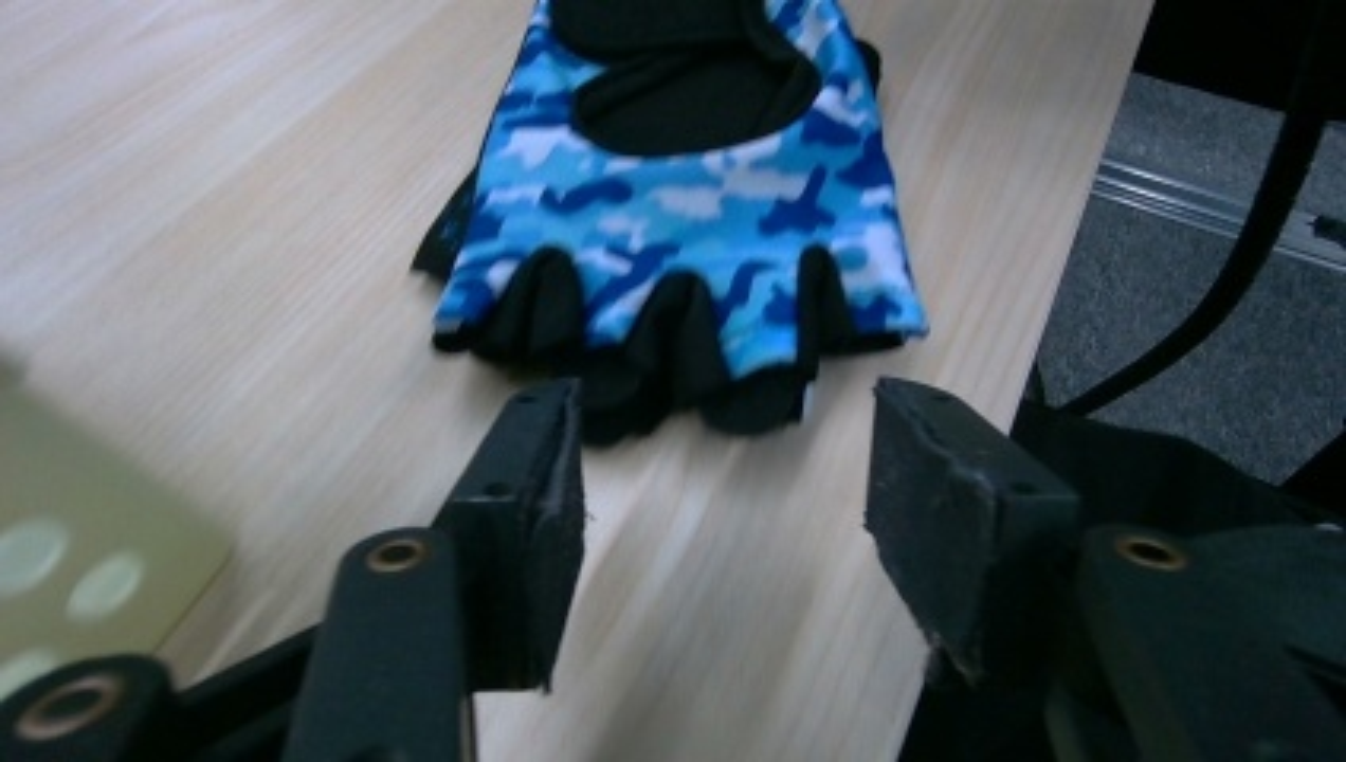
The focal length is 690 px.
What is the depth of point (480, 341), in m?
0.13
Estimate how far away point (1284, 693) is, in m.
0.05
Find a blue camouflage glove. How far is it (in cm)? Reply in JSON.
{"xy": [665, 246], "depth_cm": 13.1}
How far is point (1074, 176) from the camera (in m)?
0.17
